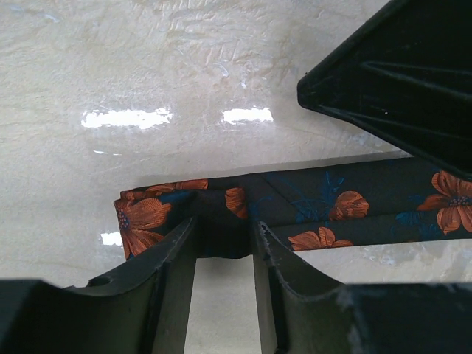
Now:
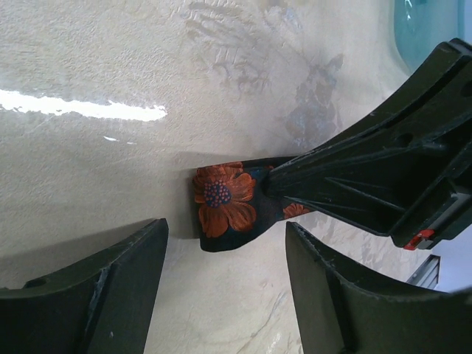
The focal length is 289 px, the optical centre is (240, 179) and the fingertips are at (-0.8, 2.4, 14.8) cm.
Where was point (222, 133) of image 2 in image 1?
[219, 138]
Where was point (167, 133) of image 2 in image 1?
[152, 142]
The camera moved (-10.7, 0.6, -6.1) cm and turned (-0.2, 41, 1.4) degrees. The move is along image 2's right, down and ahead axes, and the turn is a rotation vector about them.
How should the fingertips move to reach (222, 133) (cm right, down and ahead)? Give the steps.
Same point in image 1: (219, 138)
Lens distortion: small
With the camera's turn undone = (219, 138) rotated by (0.2, -41, -1.4) degrees = (-52, 124)
Shift in x = -52 − 222 = -274 px
Pixels from centre = -52 − 240 = -292 px
Depth = (focal length × move right − pixels from centre × move ahead) ÷ shift = (289 × (-10.7) − (-292) × (-6.1)) ÷ (-274) = (-3092.3 − 1781.2) ÷ (-274) = -4873.5 ÷ (-274) = 17.8 cm
Right of the camera = (x − centre x) × depth ÷ focal length = (222 − 240) × 17.8 ÷ 289 = -1.1 cm
Down from the camera = (y − centre y) × depth ÷ focal length = (133 − 179) × 17.8 ÷ 289 = -2.8 cm
Offset = (right, down, depth) − fingertips = (-1.1, -2.8, 17.8) − (-0.8, 2.4, 14.8) = (-0.3, -5.2, 3.0) cm
Would closing now pinch that exact spot? no
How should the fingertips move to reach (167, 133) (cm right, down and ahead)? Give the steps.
Same point in image 1: (152, 142)
Lens distortion: small
With the camera's turn undone = (152, 142) rotated by (0.2, -41, -1.4) degrees = (-224, 119)
Shift in x = -224 − 167 = -391 px
Pixels from centre = -224 − 240 = -464 px
Depth = (focal length × move right − pixels from centre × move ahead) ÷ shift = (289 × (-10.7) − (-464) × (-6.1)) ÷ (-391) = (-3092.3 − 2830.4) ÷ (-391) = -5922.7 ÷ (-391) = 15.1 cm
Right of the camera = (x − centre x) × depth ÷ focal length = (167 − 240) × 15.1 ÷ 289 = -3.8 cm
Down from the camera = (y − centre y) × depth ÷ focal length = (133 − 179) × 15.1 ÷ 289 = -2.4 cm
Offset = (right, down, depth) − fingertips = (-3.8, -2.4, 15.1) − (-0.8, 2.4, 14.8) = (-3.0, -4.8, 0.3) cm
Would closing now pinch that exact spot? no
